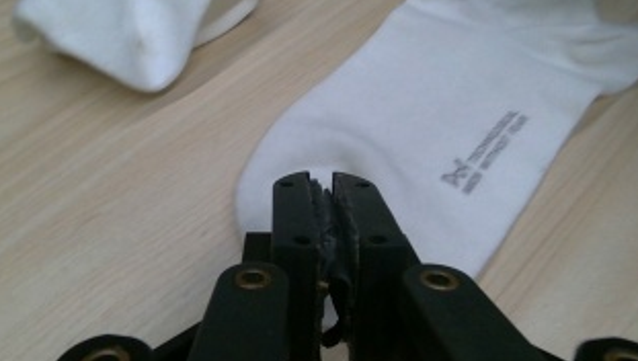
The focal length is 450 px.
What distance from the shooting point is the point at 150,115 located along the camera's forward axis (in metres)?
0.156

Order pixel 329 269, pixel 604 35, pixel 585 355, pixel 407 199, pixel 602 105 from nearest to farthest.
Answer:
pixel 585 355, pixel 329 269, pixel 407 199, pixel 602 105, pixel 604 35

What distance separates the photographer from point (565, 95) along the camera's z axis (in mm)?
178

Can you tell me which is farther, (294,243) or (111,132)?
(111,132)

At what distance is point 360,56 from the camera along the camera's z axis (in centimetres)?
18.0

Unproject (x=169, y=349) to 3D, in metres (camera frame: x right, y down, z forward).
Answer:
(-0.022, 0.025, 0.064)

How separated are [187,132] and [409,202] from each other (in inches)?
3.11

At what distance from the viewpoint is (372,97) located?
169 millimetres

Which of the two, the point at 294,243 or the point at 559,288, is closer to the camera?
the point at 294,243

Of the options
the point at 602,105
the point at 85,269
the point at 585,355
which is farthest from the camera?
the point at 602,105

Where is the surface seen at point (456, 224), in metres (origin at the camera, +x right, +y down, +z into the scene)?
(0.043, 0.014, 0.144)

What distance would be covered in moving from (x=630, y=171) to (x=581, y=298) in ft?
0.182

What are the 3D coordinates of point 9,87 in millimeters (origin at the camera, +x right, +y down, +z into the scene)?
(-115, -35, 157)

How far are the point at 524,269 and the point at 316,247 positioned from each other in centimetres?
8.7

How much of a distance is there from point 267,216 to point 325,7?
0.344 ft

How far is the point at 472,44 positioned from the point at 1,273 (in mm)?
189

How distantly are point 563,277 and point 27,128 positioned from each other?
18.1 centimetres

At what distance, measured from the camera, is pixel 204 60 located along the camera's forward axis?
0.565 feet

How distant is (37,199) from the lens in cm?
13.5

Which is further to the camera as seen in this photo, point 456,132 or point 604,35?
point 604,35

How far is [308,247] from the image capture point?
7.8 cm

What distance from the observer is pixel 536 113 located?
0.172 metres

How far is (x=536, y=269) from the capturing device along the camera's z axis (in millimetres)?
139
